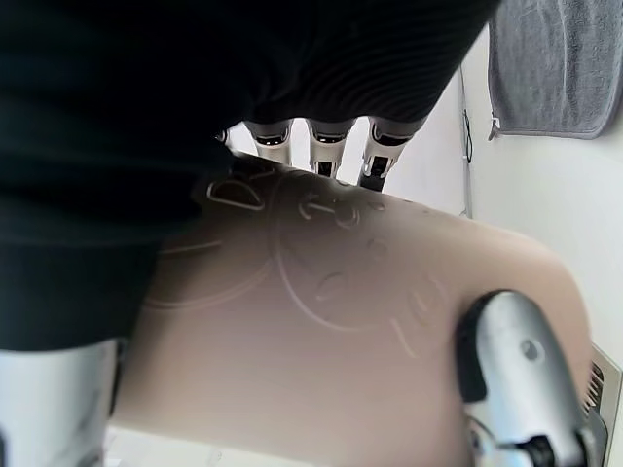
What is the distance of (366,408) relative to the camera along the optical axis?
74 millimetres

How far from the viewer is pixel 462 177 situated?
72.2 centimetres

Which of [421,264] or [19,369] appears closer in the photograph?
[19,369]

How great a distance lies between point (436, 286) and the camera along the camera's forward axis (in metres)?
0.083

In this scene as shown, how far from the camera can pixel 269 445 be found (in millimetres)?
70

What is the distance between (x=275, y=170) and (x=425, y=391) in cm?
7.0

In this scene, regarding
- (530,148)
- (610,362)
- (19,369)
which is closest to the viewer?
(19,369)

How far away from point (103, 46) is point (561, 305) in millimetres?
117

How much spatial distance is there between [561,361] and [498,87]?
55.4 centimetres

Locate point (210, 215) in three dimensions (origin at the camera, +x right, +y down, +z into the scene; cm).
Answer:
(-2.2, -0.9, 7.9)

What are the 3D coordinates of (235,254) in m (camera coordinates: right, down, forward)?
(-0.016, 0.001, 0.078)

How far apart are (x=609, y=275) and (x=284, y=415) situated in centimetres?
40.4

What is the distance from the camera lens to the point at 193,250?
7.6 centimetres

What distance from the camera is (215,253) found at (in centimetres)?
7.7

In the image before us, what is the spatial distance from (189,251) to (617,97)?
1.254 feet

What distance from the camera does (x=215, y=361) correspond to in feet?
0.234

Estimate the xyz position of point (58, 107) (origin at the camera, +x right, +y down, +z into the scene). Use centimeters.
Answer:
(-3.4, -2.0, 4.4)

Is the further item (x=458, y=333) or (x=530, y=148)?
(x=530, y=148)

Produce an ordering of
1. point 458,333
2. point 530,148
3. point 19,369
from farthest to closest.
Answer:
point 530,148 > point 458,333 > point 19,369

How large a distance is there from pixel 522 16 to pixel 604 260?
321mm

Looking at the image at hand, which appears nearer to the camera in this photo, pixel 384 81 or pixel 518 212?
pixel 384 81

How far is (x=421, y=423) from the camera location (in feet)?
0.246

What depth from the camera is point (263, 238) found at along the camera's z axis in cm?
8.0
